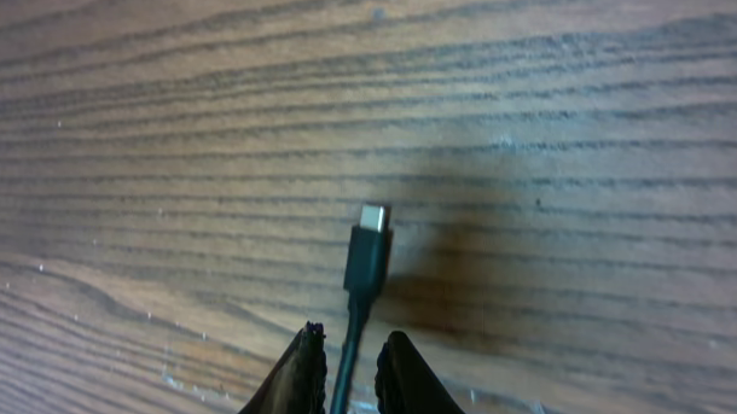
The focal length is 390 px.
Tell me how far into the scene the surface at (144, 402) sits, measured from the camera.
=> It's 14.4 centimetres away.
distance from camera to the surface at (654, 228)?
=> 10.8 centimetres, roughly.
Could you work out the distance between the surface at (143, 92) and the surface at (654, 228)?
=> My estimate is 17.6 centimetres.
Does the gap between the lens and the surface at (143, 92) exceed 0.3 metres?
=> Nope
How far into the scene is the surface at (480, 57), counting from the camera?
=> Around 12.0 centimetres.
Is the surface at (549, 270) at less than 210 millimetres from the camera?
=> Yep
